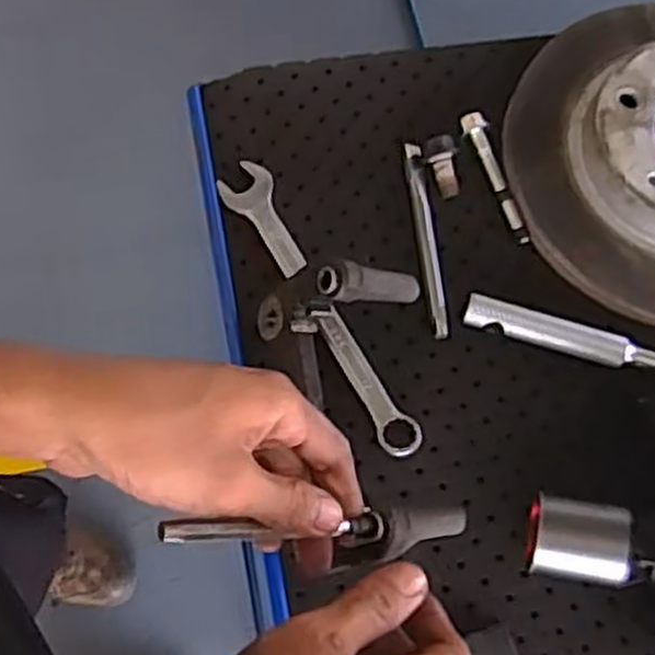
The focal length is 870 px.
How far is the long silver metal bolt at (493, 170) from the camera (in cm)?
54.8
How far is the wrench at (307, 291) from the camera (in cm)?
51.7
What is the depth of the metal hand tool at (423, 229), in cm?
54.2
